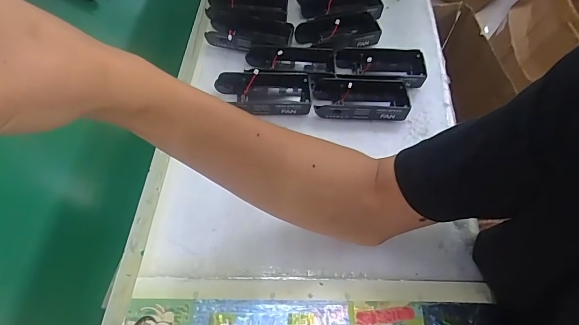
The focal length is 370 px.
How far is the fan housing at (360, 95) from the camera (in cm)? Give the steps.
Opposite edges: (313, 97), (409, 100)
Real size ≈ 11.3 cm
Size in pixels = √((409 - 313)² + (100 - 97)²) = 96 px
Depth = focal length · real size / size in pixels = 370 · 11.3 / 96 = 43.6 cm
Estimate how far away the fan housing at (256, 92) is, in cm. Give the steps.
Opposite edges: (215, 89), (310, 90)
Real size ≈ 10.9 cm
Size in pixels = √((310 - 215)² + (90 - 89)²) = 95 px
Depth = focal length · real size / size in pixels = 370 · 10.9 / 95 = 42.5 cm
